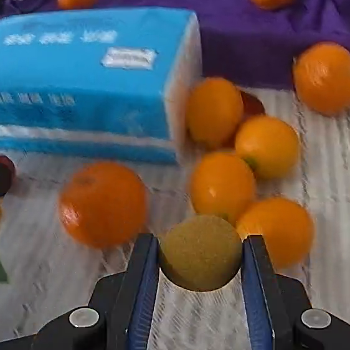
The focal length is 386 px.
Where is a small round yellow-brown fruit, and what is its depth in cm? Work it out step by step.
Pixel: (200, 251)
Endpoints: (199, 215), (201, 291)
Size in pixels = sqrt((201 - 199)**2 + (291 - 215)**2) = 76 px
Real size ~ 2.3 cm
Depth = focal length * real size / size in pixels = 386 * 2.3 / 76 = 11.7 cm
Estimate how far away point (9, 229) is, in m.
0.190
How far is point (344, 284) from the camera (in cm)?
15.9
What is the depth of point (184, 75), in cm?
20.6
